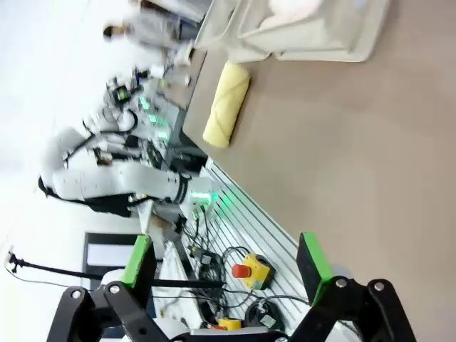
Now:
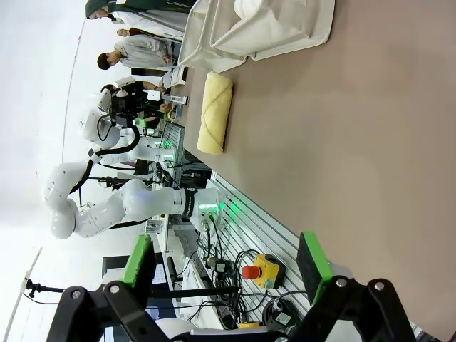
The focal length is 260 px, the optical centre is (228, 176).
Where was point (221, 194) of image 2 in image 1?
[215, 185]
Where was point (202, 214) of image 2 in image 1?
[194, 203]
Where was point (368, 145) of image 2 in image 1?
[393, 175]
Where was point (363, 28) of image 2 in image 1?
[407, 56]
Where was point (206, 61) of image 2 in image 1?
[227, 49]
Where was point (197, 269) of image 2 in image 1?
[179, 256]
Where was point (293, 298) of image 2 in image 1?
[280, 302]
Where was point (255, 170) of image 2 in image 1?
[264, 172]
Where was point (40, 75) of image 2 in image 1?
[44, 35]
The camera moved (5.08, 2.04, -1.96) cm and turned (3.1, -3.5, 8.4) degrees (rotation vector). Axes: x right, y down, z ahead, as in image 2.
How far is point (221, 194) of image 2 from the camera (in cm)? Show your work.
Match in image 1: (215, 185)
Lens distortion: small
With the camera's turn undone = (215, 185) rotated by (-3.1, 3.5, -8.4) degrees = (233, 200)
Shift in x = 233 - 221 = 12 px
Pixels from centre = 233 - 228 = 5 px
Depth = (focal length · move right - pixels from centre · move ahead) / shift = (260 · 5.08 - 5 · (-1.96)) / 12 = (1320.8 - (-9.8)) / 12 = 1330.6 / 12 = 110.9 cm
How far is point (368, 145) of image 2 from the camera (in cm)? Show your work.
Match in image 1: (393, 175)
Lens distortion: too large to triangulate
Depth by eye ≈ 29.5 cm
